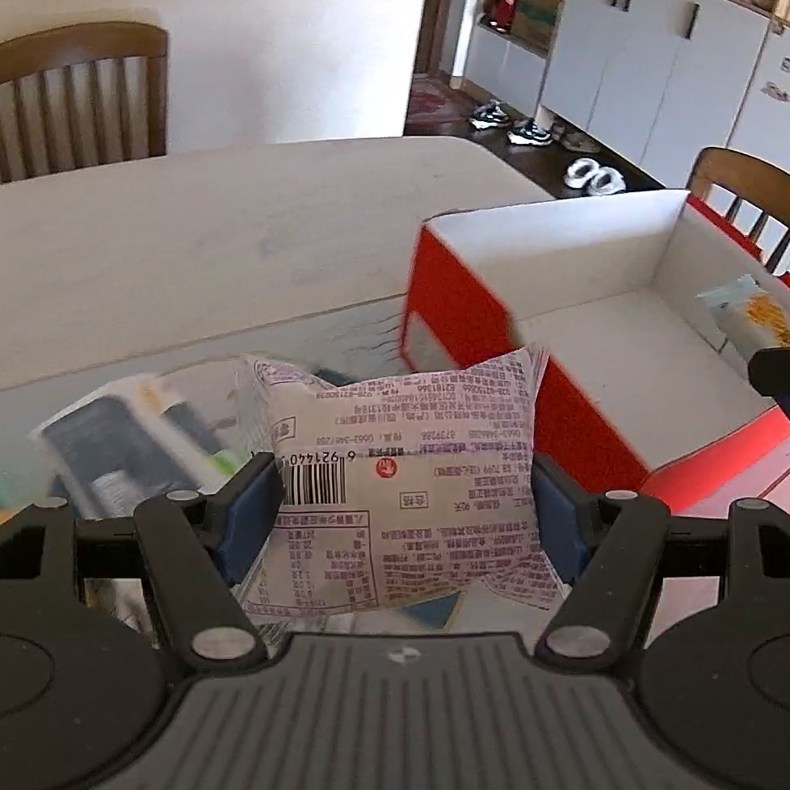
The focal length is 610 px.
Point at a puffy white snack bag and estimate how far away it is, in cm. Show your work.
Location: (405, 476)
Edges: (389, 377), (397, 606)
Size in the image = sqrt((397 - 389)^2 + (606 - 377)^2) = 229 px
Physical size ≈ 5.5 cm
Distance from the camera = focal length * physical size / size in the image = 610 * 5.5 / 229 = 14.7 cm
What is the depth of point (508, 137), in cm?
268.0
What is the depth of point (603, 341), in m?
0.48
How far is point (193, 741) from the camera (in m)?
0.04
